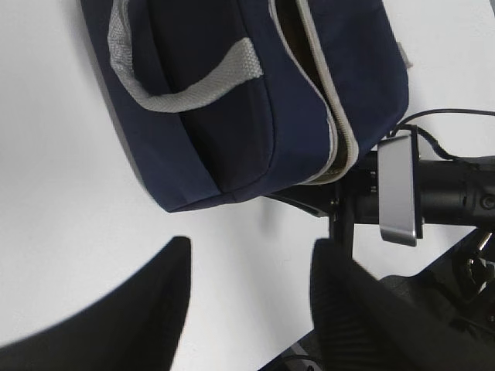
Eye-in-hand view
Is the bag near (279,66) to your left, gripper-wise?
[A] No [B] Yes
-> A
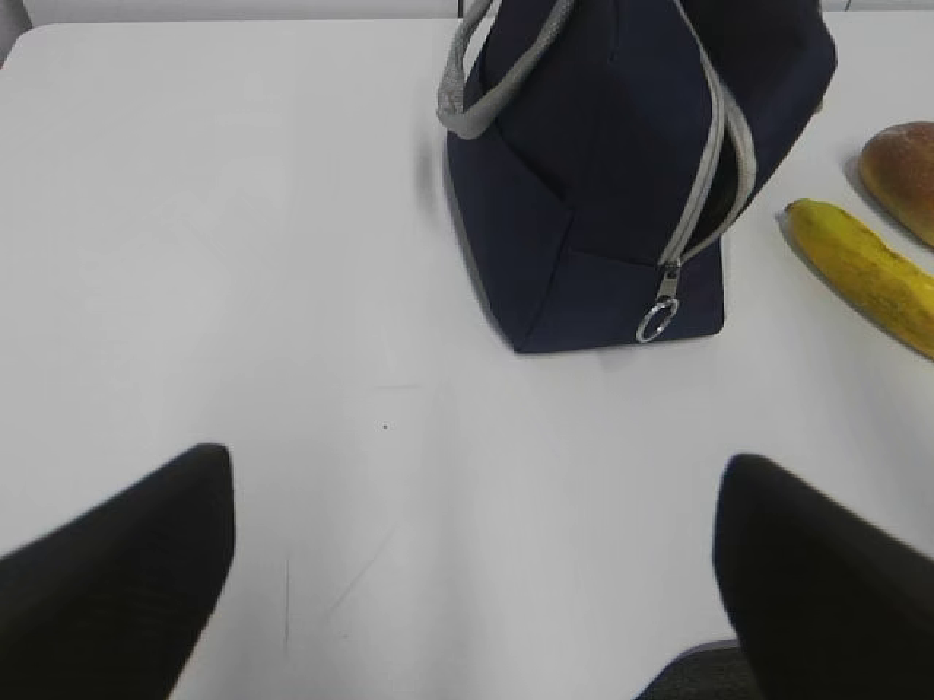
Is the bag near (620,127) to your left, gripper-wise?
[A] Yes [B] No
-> B
